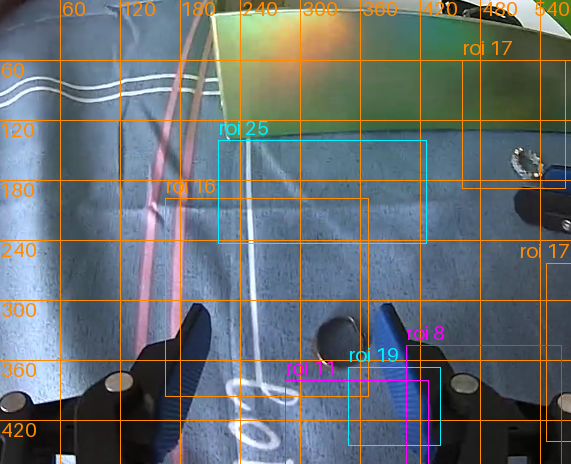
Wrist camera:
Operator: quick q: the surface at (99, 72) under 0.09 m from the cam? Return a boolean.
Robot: False
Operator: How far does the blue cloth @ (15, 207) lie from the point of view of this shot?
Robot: 0.165 m.
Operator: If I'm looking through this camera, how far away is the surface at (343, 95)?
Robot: 0.167 m.
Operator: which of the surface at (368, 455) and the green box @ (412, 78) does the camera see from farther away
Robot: The green box @ (412, 78).
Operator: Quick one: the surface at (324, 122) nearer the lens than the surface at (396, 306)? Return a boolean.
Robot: False
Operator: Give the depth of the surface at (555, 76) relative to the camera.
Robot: 0.155 m.
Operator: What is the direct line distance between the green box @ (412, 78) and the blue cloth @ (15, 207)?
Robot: 0.215 m.
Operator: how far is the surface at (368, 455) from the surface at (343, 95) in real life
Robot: 0.154 m.
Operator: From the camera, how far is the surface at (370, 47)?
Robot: 0.143 m.
